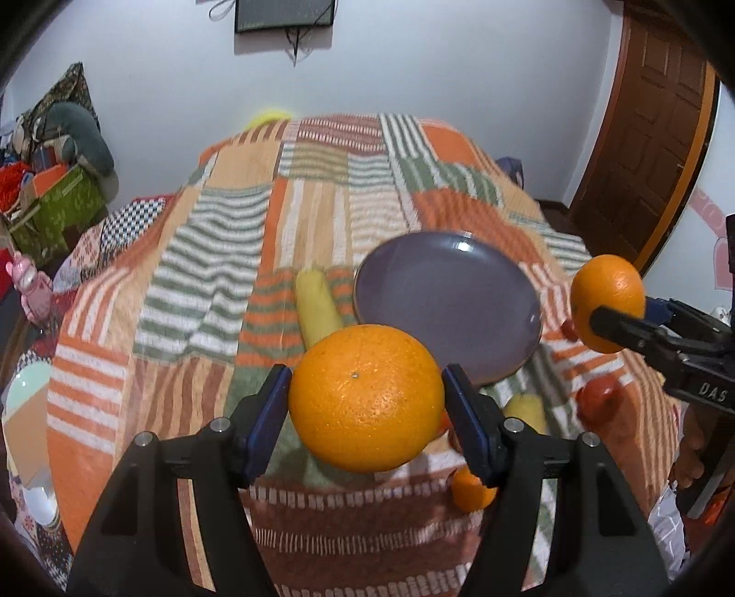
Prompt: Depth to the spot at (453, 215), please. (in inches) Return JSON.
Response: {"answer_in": 15.8}

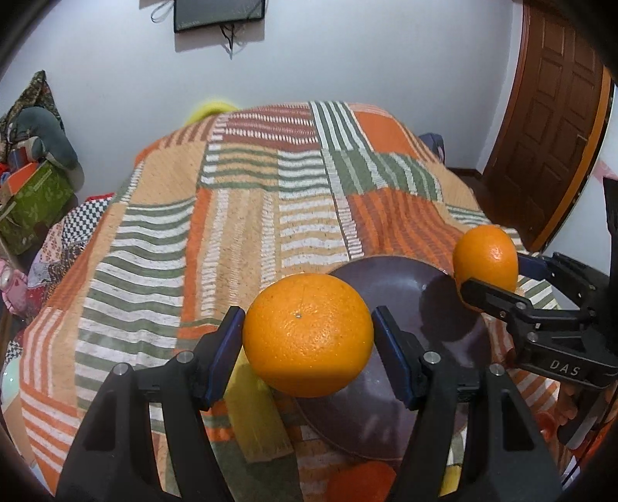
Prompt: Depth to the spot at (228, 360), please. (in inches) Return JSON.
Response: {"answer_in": 3.2}

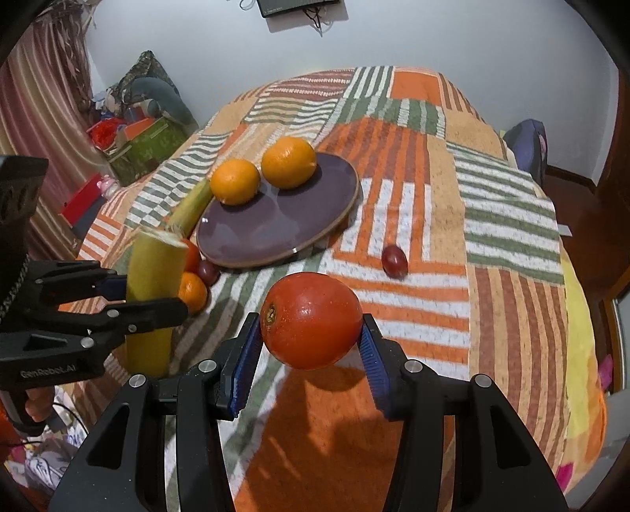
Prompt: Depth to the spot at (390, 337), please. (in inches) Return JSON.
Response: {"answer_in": 5.9}

